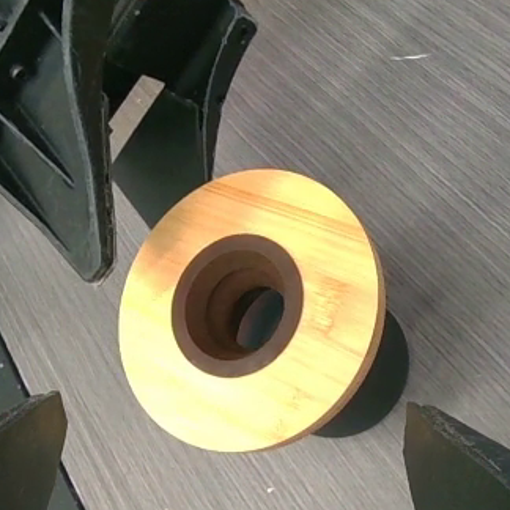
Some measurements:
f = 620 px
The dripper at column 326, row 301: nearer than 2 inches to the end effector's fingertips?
no
